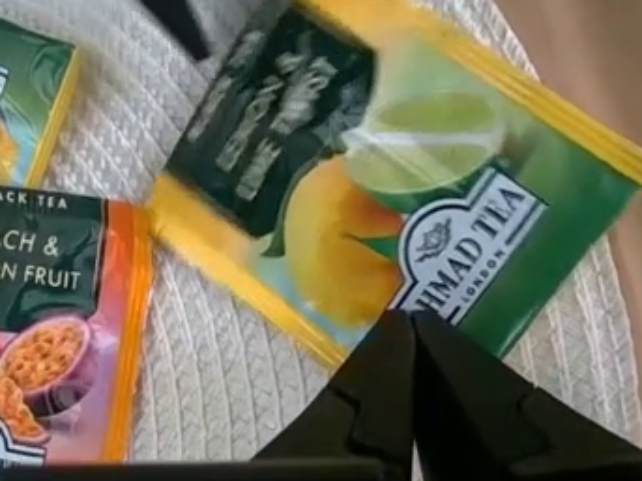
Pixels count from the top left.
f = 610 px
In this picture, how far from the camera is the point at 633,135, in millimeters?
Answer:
The depth is 104 mm.
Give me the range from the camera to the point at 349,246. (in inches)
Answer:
Maybe 4.4 in.
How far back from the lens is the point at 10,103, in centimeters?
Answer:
Estimated at 14.2 cm.
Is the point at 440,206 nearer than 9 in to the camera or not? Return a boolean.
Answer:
True
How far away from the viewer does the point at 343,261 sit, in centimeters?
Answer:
About 11.1 cm from the camera.
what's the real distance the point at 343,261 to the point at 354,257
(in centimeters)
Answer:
0.2 cm or so.
